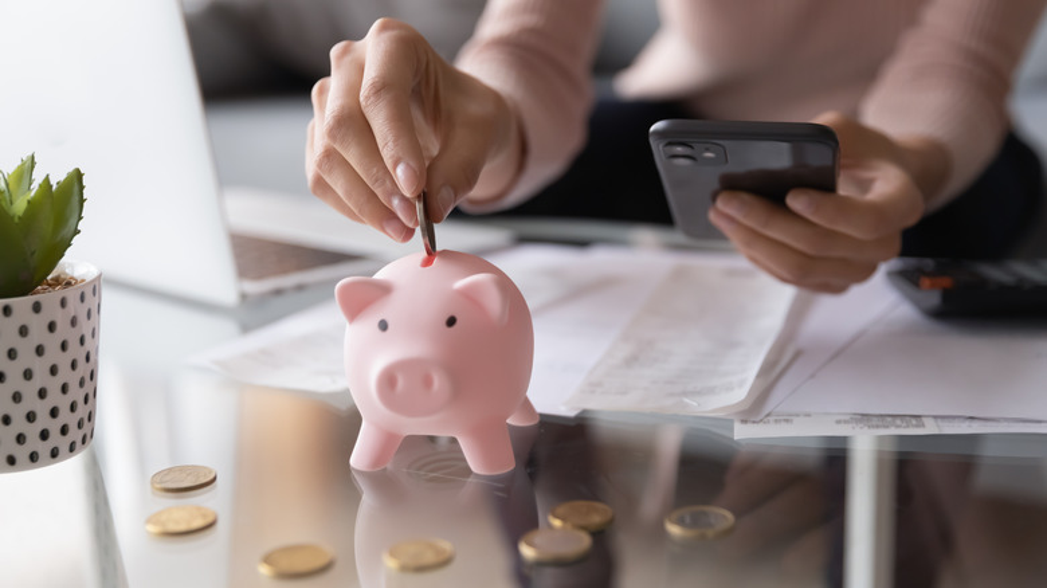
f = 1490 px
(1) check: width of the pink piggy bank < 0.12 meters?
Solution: yes
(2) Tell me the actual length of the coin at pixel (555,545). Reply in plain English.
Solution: About 0.024 meters, I think.
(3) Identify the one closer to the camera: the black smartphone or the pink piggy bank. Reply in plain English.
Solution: The pink piggy bank is closer to the camera.
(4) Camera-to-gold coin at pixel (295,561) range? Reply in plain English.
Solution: Roughly 0.478 meters from the viewpoint.
